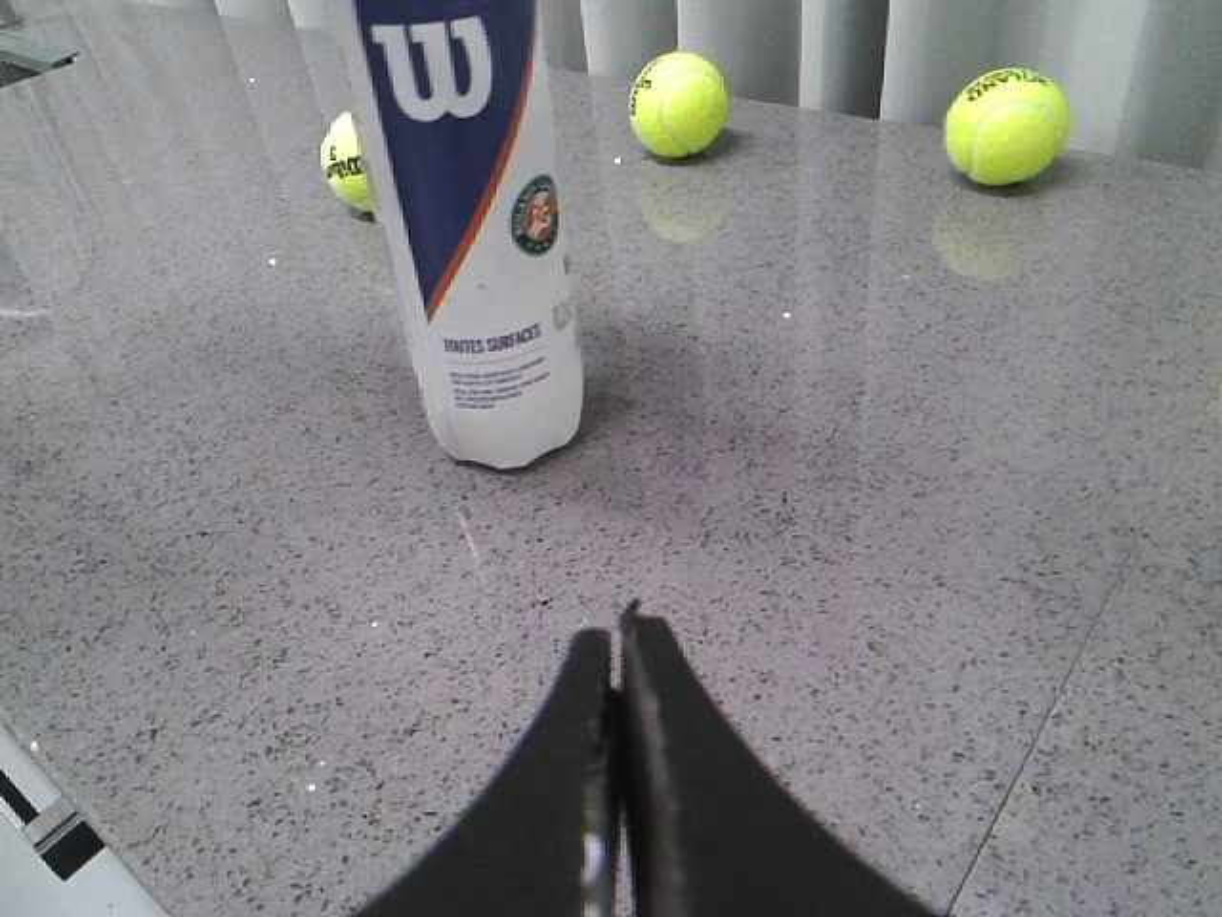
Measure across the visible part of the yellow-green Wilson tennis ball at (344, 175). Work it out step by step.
Physical size ≈ 5.1 cm
Opposite edges: (332, 123), (352, 204)
Size in the image = √((352 − 332)² + (204 − 123)²) = 83 px
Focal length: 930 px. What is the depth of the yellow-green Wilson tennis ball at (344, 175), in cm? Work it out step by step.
Distance from the camera = focal length × physical size ÷ size in the image = 930 × 5.1 ÷ 83 = 57.1 cm
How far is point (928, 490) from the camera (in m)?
0.356
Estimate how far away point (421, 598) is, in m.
0.345
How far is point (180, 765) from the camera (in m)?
0.302
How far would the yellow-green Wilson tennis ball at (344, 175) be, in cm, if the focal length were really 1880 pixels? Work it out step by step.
Distance from the camera = focal length × physical size ÷ size in the image = 1880 × 5.1 ÷ 83 = 115.5 cm
